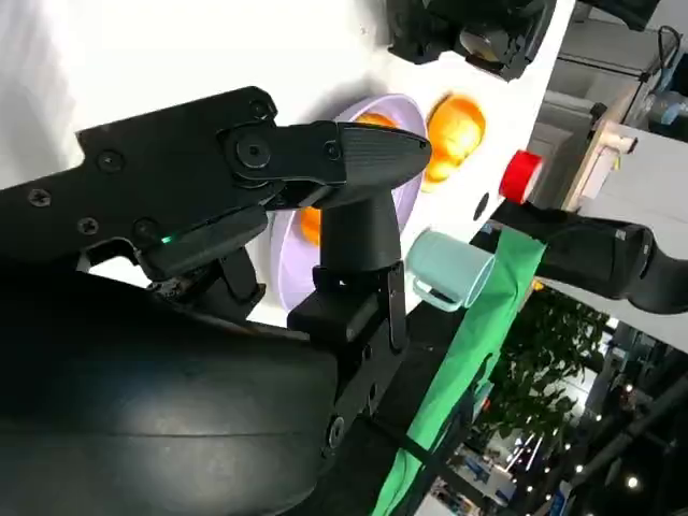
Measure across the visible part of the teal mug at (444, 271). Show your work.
Real size ≈ 9.4 cm
Endpoints: (431, 304), (458, 241)
Apparent size = √((458 - 431)² + (304 - 241)²) = 69 px
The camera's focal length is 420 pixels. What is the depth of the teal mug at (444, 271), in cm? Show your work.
Depth = focal length × real size / apparent size = 420 × 9.4 / 69 = 57.2 cm
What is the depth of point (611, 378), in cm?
448.5
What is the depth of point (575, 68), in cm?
247.2
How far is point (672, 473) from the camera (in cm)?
416.7
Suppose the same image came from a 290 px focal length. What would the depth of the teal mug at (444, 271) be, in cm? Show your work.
Depth = focal length × real size / apparent size = 290 × 9.4 / 69 = 39.5 cm
